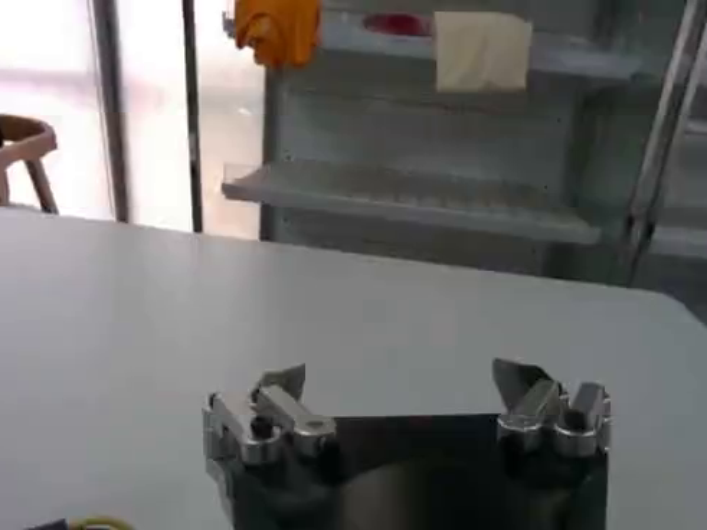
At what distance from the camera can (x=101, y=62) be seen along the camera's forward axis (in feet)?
5.846

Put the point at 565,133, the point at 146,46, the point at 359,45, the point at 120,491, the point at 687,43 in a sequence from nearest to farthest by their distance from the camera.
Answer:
the point at 120,491 < the point at 687,43 < the point at 359,45 < the point at 565,133 < the point at 146,46

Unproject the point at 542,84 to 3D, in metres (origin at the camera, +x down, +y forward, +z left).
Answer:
(-0.510, 1.312, -0.533)

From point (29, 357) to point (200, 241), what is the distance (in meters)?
0.279

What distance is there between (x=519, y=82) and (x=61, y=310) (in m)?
0.928

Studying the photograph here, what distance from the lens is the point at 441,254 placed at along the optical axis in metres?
1.511

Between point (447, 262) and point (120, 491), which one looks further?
point (447, 262)

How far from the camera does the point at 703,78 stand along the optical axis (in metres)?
0.935

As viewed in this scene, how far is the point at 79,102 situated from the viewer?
1.885m

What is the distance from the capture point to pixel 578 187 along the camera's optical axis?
1345mm

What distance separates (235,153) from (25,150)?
62.1 cm

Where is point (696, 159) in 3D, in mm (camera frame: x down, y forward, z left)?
(-299, 1265, -965)

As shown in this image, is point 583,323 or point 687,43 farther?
point 687,43

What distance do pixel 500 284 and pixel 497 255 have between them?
96.9cm

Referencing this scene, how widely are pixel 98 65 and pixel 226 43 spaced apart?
1.656 feet

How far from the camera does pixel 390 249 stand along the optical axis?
60.56 inches

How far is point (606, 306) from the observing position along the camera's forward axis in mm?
509

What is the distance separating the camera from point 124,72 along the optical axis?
1796 millimetres

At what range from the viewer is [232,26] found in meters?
1.110

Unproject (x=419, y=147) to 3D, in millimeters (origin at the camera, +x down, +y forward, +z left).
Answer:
(-353, 1434, -202)

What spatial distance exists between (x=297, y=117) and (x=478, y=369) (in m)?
1.250

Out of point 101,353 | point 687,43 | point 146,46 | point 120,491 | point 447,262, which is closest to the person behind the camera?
point 120,491

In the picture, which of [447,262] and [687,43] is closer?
[687,43]
